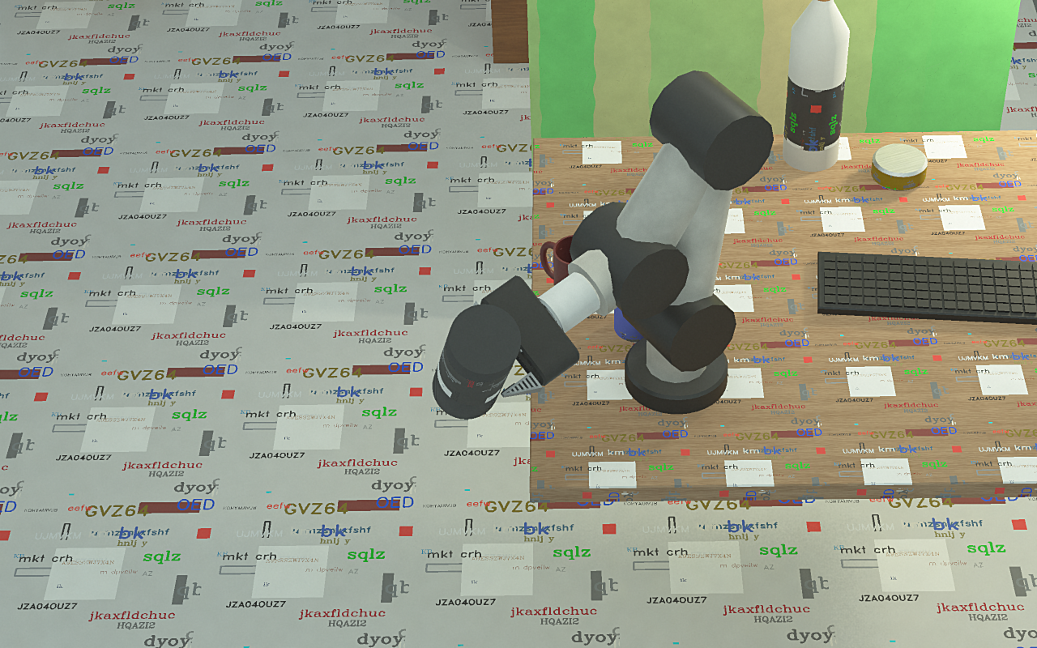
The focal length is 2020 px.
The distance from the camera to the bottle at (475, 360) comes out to 2.43 m.
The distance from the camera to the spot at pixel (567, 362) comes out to 2.59 m.
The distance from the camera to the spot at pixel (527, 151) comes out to 4.33 m.
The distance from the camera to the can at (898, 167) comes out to 3.13 m.
